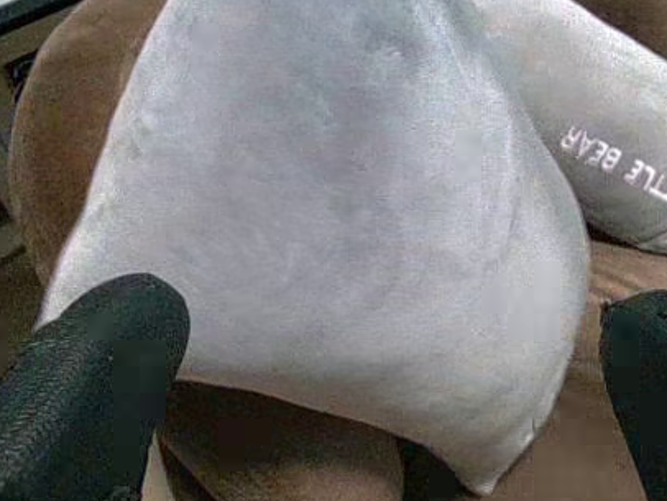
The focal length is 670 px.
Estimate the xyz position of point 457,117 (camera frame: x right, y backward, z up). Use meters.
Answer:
(0.061, -0.329, 0.065)

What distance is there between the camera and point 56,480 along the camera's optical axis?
0.063m

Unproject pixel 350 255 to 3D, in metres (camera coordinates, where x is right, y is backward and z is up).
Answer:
(0.008, -0.309, -0.002)

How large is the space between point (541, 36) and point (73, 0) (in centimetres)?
49.1

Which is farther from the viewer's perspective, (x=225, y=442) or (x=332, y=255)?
(x=225, y=442)

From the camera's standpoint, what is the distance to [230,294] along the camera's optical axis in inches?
11.26

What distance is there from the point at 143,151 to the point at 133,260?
0.044m

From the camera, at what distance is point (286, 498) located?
1.394 feet

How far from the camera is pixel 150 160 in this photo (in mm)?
270

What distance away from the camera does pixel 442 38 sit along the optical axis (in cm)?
31.8

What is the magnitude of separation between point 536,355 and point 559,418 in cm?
18.2

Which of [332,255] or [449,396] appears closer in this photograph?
[332,255]

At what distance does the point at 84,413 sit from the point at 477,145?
0.979ft

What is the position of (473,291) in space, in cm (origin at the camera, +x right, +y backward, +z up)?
(7.5, -36.1, -2.2)

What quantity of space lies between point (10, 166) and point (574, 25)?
549 mm

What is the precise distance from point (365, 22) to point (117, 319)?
23.9 cm

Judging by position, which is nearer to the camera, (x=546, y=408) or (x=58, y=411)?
(x=58, y=411)

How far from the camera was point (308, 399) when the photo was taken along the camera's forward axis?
34.4 cm

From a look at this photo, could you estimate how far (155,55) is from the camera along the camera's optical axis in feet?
0.917

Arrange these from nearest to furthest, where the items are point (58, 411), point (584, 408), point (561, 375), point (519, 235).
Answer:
point (58, 411)
point (519, 235)
point (561, 375)
point (584, 408)

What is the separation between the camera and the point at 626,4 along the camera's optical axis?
0.813 m

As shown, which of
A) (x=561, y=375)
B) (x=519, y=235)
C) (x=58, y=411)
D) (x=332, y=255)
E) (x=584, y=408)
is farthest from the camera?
(x=584, y=408)

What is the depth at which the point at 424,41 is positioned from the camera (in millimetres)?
310
